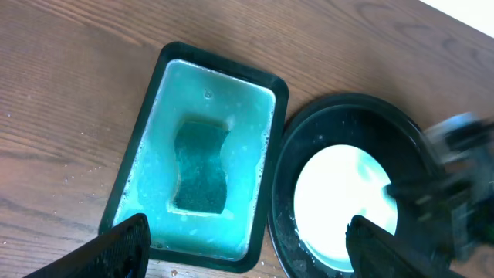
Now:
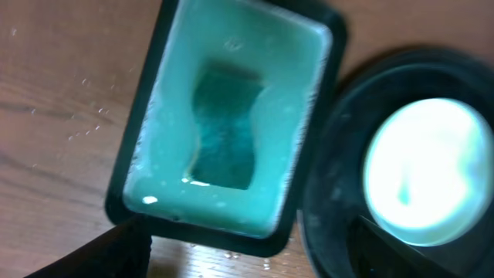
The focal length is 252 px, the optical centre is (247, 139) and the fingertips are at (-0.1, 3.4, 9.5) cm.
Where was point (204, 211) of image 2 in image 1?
[184, 239]
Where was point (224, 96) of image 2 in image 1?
[199, 138]
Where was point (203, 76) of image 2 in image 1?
[182, 125]
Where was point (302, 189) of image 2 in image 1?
[267, 213]
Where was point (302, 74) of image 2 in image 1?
[258, 122]
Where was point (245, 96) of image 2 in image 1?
[216, 138]
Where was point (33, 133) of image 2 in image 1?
[33, 177]
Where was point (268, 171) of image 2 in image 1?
[238, 200]
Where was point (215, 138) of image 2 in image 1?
[193, 171]
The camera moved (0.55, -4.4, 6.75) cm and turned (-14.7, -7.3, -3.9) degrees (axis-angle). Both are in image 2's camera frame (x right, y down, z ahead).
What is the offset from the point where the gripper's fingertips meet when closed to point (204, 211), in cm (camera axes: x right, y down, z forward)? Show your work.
In image 1: (184, 239)
Lens distortion: small
Corrected for the turn = (184, 239) rotated by (14.7, 7.3, 3.9) degrees = (216, 165)
Shift in y = 165 - 211 = -46 px
Pixels from centre = 165 - 139 = 26 px
Depth = (focal length · move down - pixels from centre · move ahead) / shift = (252 · (-4.4) - 26 · 6.75) / (-46) = (-1108.8 - 175.5) / (-46) = -1284.3 / (-46) = 27.9 cm
Right of the camera ≈ -4.9 cm
Down from the camera ≈ 8.1 cm
Offset = (right, down, depth) - fingertips = (-4.9, 8.1, 27.9) - (-0.1, 3.4, 9.5) = (-4.8, 4.7, 18.4) cm
Would closing now pinch that exact spot? no
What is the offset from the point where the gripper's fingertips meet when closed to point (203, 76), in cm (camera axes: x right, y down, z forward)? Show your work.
In image 1: (182, 125)
Lens distortion: small
Corrected for the turn = (182, 125) rotated by (14.7, 7.3, 3.9) degrees = (216, 55)
Shift in y = 55 - 76 = -21 px
Pixels from centre = 55 - 139 = -84 px
Depth = (focal length · move down - pixels from centre · move ahead) / shift = (252 · (-4.4) - (-84) · 6.75) / (-21) = (-1108.8 - (-567)) / (-21) = -541.8 / (-21) = 25.8 cm
Right of the camera = (x - centre x) · depth / focal length = (203 - 247) · 25.8 / 252 = -4.5 cm
Down from the camera = (y - centre y) · depth / focal length = (76 - 139) · 25.8 / 252 = -6.5 cm
Offset = (right, down, depth) - fingertips = (-4.5, -6.5, 25.8) - (-0.1, 3.4, 9.5) = (-4.4, -9.9, 16.3) cm
Would closing now pinch that exact spot? no
